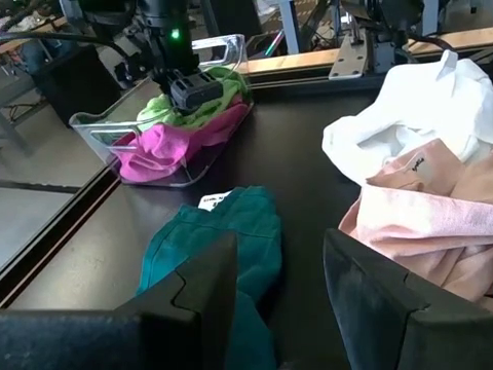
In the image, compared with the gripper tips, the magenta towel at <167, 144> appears higher.
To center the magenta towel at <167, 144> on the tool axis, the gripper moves 11cm to the left and 3cm down.
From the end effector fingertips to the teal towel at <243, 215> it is 22cm.
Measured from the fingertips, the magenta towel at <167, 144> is 31cm away.
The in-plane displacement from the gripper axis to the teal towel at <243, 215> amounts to 2cm to the left and 8cm down.
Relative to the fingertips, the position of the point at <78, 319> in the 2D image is lower.
